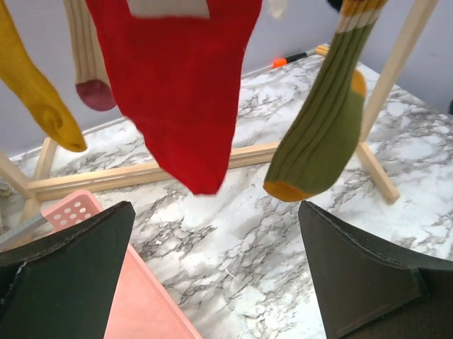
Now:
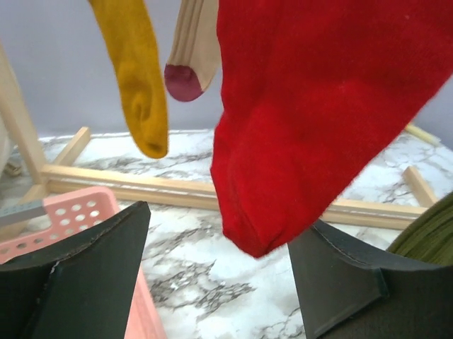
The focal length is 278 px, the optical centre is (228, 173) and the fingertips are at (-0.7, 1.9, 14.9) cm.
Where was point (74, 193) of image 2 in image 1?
[62, 200]
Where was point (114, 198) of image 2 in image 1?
[93, 195]
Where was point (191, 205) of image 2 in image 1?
[156, 179]
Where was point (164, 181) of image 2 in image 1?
[129, 168]
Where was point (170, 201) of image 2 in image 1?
[139, 181]
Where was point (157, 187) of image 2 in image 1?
[125, 174]
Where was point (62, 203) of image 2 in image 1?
[56, 210]
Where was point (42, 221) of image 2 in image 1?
[45, 226]
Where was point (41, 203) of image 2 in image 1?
[41, 215]
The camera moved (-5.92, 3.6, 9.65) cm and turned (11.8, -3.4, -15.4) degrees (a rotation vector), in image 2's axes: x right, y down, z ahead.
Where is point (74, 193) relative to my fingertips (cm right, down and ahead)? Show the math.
Match in image 1: (62, 200)
Lens distortion: small
Without the rotation = (62, 200) rotated by (-11.8, 3.4, 15.4) degrees = (71, 214)
Parallax in y = 214 - 193 = 21 px
Pixels from centre = 214 - 173 = 41 px
Depth = (focal length · move down - pixels from centre · move ahead) / parallax = (278 · 3.6 - 41 · 9.65) / 21 = (1000.8 - 395.65) / 21 = 605.15 / 21 = 28.8 cm
Right of the camera = (x - centre x) · depth / focal length = (74 - 228) · 28.8 / 278 = -16.0 cm
Down from the camera = (y - centre y) · depth / focal length = (193 - 173) · 28.8 / 278 = 2.1 cm
Offset = (right, down, depth) - fingertips = (-16.0, 2.1, 28.8) - (-0.7, 1.9, 14.9) = (-15.3, 0.2, 13.9) cm
Is that point where the fingertips would close? no
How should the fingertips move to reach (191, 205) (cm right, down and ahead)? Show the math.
Match in image 1: (156, 179)
Lens distortion: small
Without the rotation = (156, 179) rotated by (-11.8, 3.4, 15.4) degrees = (165, 219)
Parallax in x = 165 - 191 = -26 px
Pixels from centre = 165 - 228 = -63 px
Depth = (focal length · move right - pixels from centre · move ahead) / parallax = (278 · (-5.92) - (-63) · 9.65) / (-26) = (-1645.76 - (-607.95)) / (-26) = -1037.81 / (-26) = 39.9 cm
Right of the camera = (x - centre x) · depth / focal length = (191 - 228) · 39.9 / 278 = -5.3 cm
Down from the camera = (y - centre y) · depth / focal length = (205 - 173) · 39.9 / 278 = 4.6 cm
Offset = (right, down, depth) - fingertips = (-5.3, 4.6, 39.9) - (-0.7, 1.9, 14.9) = (-4.6, 2.7, 25.0) cm
Is that point where the fingertips would close? no
